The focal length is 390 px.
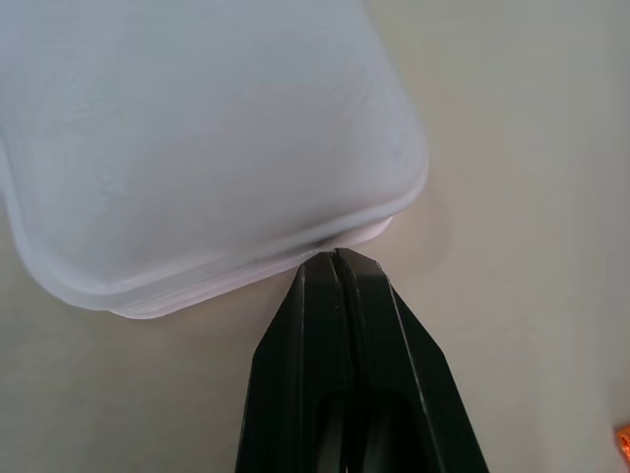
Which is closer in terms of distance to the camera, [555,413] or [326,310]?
[326,310]

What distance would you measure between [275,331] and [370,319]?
1.6 cm

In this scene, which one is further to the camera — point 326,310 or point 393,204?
point 393,204

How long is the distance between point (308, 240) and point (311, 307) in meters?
0.02

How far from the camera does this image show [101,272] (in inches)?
3.24

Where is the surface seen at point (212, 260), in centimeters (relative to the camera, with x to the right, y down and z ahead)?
(-2.1, 0.5, 8.3)

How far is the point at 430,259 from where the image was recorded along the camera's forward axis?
0.336 ft

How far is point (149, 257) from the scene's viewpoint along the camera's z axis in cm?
8.2

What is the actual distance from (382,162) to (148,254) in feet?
0.19

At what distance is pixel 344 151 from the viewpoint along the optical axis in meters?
0.09

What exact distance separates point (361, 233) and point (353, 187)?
0.01m

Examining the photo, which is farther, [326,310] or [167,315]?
[167,315]

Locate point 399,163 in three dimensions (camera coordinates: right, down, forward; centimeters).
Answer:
(2.2, -1.8, 9.5)

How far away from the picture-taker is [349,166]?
91 mm

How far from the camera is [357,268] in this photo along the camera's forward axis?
75 millimetres

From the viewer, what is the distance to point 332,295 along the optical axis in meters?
0.07

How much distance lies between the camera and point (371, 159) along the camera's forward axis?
0.09 m

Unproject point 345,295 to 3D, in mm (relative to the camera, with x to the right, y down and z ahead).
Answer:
(6, 10, 69)

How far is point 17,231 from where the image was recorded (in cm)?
8.6

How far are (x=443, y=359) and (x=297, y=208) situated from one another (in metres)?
0.04
